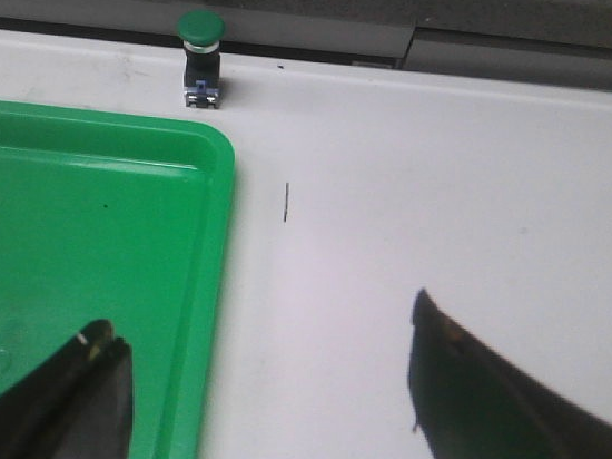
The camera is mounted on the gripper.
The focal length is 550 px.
<question>If the robot grabbed at the view's centre and missed the green tray seen at (52, 218), which way should the next attempt move, left or right?</question>
<answer>Left.</answer>
<question>From the camera's view, if the gripper moved a little leftward, would the space between it and the green button seen at (200, 28) get larger or smaller?</question>
<answer>Smaller.</answer>
